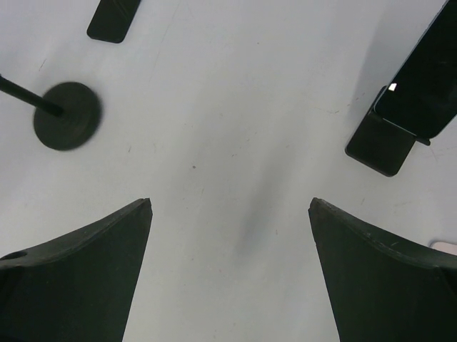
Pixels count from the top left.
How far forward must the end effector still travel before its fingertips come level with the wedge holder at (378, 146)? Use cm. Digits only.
17.6

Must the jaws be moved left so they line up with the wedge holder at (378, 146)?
No

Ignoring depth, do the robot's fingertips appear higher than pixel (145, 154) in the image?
No

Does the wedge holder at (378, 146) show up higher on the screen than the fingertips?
Yes

